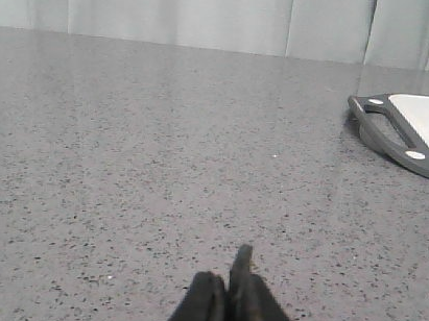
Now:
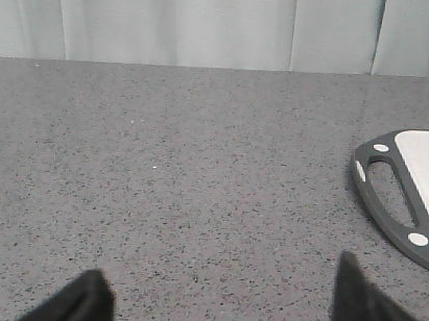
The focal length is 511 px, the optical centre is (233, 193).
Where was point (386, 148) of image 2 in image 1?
[381, 102]
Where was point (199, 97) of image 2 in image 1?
[198, 65]
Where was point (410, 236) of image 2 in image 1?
[408, 152]
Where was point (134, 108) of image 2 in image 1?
[133, 67]
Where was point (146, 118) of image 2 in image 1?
[146, 73]
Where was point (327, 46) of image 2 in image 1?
[322, 34]
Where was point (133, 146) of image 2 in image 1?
[132, 88]
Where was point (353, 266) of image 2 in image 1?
on the gripper
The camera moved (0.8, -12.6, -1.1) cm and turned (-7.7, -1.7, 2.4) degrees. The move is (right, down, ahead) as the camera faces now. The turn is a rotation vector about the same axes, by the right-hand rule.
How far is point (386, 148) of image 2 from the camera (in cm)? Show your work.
In image 1: (381, 102)
Lens distortion: small
Without the rotation = (381, 102) rotated by (7.7, 1.7, -2.4) degrees = (398, 21)
Shift in y = 21 - 148 = -127 px
Pixels from centre = 21 - 193 = -172 px
Depth = (focal length × move down - pixels from centre × move ahead) / shift = (511 × (-12.6) - (-172) × (-1.1)) / (-127) = (-6438.6 - 189.2) / (-127) = -6627.8 / (-127) = 52.2 cm
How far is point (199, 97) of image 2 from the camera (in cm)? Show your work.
In image 1: (198, 65)
Lens distortion: small
Without the rotation = (198, 65) rotated by (7.7, 1.7, -2.4) degrees = (205, -9)
Shift in y = -9 - 97 = -106 px
Pixels from centre = -9 - 193 = -202 px
Depth = (focal length × move down - pixels from centre × move ahead) / shift = (511 × (-12.6) - (-202) × (-1.1)) / (-106) = (-6438.6 - 222.2) / (-106) = -6660.8 / (-106) = 62.8 cm
